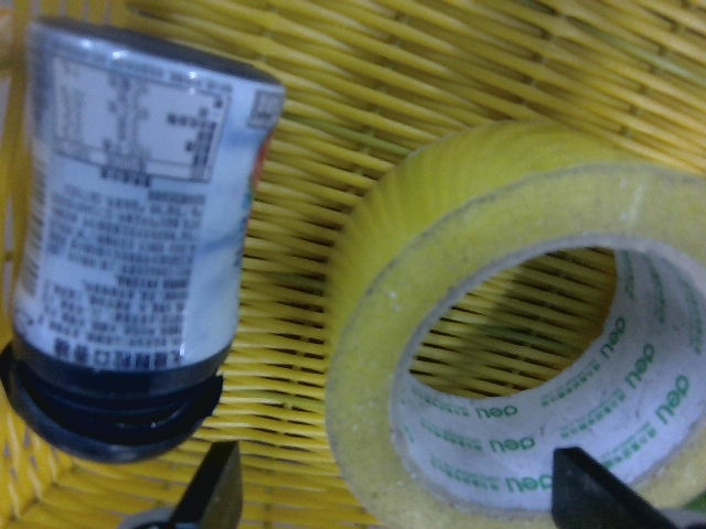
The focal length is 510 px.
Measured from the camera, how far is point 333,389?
11.2 centimetres

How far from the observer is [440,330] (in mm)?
168

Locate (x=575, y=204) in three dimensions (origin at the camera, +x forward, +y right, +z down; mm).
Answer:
(98, 42, -12)

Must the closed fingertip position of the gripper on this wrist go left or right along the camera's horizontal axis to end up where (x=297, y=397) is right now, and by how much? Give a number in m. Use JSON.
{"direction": "left", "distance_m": 0.032}

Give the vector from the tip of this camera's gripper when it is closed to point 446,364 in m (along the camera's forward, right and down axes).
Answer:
(0.013, 0.019, -0.024)

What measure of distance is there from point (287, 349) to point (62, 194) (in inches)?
3.68

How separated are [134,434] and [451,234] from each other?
0.08 meters

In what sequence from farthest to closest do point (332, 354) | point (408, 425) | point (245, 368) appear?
point (245, 368), point (408, 425), point (332, 354)

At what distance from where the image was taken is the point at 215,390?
12.6cm

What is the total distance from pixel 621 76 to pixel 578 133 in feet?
0.07

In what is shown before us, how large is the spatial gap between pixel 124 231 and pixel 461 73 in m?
0.09

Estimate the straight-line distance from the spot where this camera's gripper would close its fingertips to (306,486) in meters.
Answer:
0.04

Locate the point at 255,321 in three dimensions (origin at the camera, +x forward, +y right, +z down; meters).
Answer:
(0.161, -0.031, 0.017)

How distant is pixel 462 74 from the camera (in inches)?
5.33

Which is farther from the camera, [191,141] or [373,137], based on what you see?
[373,137]

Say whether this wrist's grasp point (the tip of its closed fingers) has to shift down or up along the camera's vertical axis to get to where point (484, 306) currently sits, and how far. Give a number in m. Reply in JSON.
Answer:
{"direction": "up", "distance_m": 0.045}

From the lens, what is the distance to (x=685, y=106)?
5.65 inches

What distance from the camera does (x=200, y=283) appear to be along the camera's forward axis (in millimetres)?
104

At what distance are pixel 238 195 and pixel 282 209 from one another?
0.04m

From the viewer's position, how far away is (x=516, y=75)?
0.451 feet

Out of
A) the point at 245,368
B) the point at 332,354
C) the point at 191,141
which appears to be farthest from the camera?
the point at 245,368

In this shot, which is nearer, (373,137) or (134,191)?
(134,191)

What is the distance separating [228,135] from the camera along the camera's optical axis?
94mm

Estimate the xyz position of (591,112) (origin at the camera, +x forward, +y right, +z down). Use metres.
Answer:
(0.142, 0.066, -0.043)

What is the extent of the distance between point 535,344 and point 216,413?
0.11 metres

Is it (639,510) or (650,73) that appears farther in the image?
(650,73)

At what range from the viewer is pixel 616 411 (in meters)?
0.15
